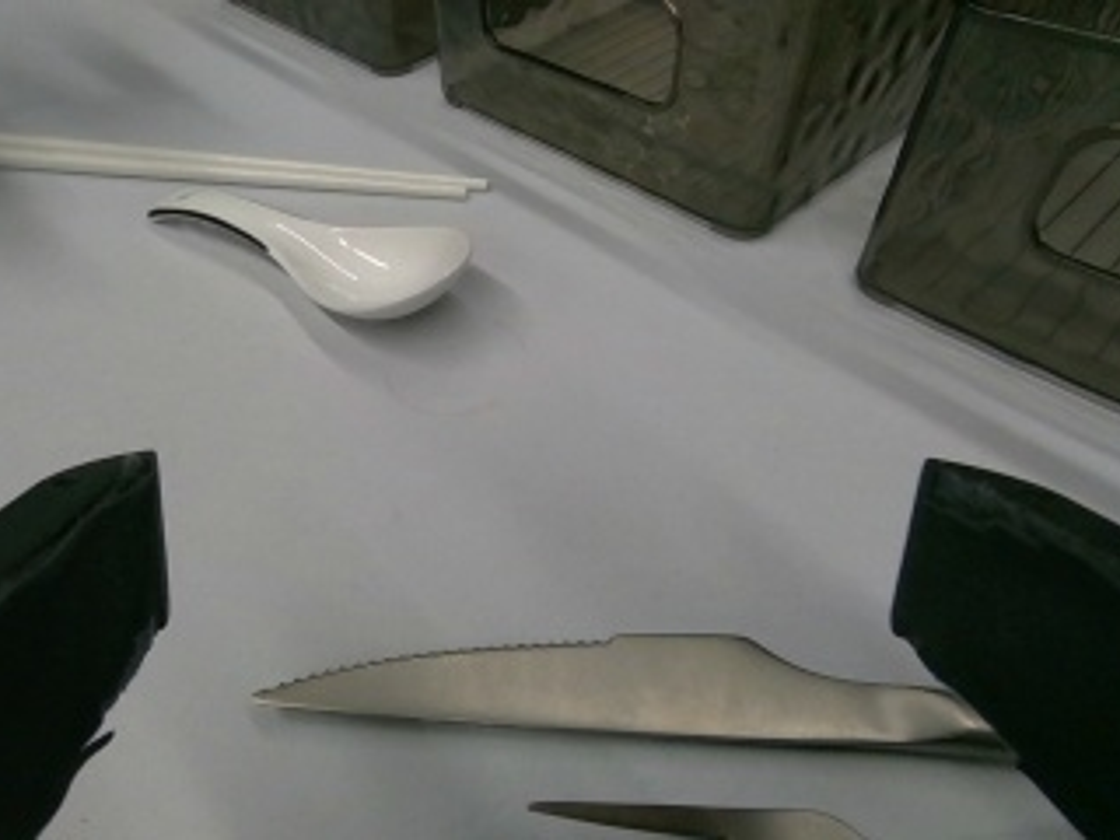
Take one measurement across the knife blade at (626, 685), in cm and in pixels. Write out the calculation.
Real size: about 1.9 cm
Edges: (625, 733), (629, 635)
Apparent size = sqrt((629 - 625)^2 + (733 - 635)^2) = 98 px
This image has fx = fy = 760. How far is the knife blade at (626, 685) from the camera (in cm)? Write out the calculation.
Depth = focal length * real size / apparent size = 760 * 1.9 / 98 = 14.7 cm
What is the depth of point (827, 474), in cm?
17.5
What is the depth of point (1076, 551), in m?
0.07
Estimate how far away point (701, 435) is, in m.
0.19
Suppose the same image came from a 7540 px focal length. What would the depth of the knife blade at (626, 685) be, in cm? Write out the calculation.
Depth = focal length * real size / apparent size = 7540 * 1.9 / 98 = 146.2 cm
